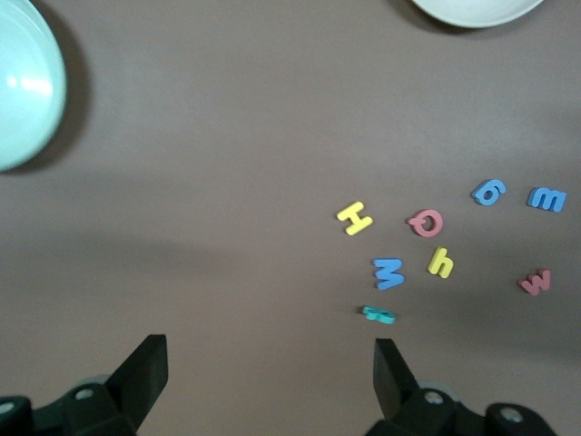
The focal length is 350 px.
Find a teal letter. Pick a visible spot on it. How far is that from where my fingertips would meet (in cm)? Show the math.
Where the fingertips would meet: pixel (271, 355), depth ≈ 16.4 cm
Teal letter: pixel (378, 314), depth ≈ 41.9 cm
Forward = object depth - fingertip depth = 41.9 - 16.4 = 25.5 cm
Right of the fingertips ≈ 11.1 cm
Down from the fingertips ≈ 4.8 cm
Total distance = sqrt(forward^2 + right^2 + down^2) = sqrt(25.5^2 + 11.1^2 + 4.8^2) = 28.2 cm
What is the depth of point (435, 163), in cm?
40.8
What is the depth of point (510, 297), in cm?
44.0
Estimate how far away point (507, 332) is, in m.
0.448
